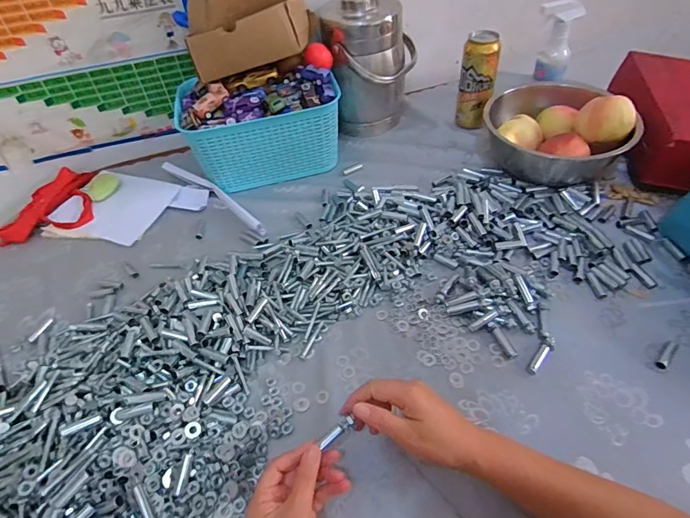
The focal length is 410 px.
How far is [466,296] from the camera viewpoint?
0.550 metres

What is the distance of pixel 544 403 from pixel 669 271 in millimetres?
285

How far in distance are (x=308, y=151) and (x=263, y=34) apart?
0.193 metres

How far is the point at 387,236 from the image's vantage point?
61.4 centimetres

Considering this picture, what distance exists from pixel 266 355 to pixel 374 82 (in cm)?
52.4

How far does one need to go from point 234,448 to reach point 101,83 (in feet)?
2.285

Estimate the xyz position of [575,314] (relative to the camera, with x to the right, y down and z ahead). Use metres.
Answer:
(0.299, 0.073, 0.539)

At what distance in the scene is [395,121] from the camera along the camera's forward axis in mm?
884

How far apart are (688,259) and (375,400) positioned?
0.495 meters

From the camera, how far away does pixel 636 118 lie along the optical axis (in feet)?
2.128

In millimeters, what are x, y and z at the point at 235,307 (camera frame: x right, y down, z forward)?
(-148, 66, 559)

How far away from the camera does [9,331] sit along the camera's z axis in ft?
1.956

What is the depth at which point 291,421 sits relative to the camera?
47.5 cm

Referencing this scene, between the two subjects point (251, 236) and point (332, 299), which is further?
point (251, 236)

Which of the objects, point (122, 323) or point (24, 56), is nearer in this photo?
point (122, 323)

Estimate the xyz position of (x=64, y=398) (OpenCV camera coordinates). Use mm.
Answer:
(-319, 159, 471)

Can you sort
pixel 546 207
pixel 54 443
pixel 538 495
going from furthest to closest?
pixel 546 207 → pixel 54 443 → pixel 538 495

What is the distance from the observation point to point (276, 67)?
0.731 metres

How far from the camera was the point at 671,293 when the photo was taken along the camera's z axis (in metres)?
0.547

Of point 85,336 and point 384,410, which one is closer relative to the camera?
point 384,410

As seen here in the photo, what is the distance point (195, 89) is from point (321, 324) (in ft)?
1.646

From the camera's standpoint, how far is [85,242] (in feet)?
2.328

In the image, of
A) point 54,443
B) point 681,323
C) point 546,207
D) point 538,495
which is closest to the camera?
point 538,495
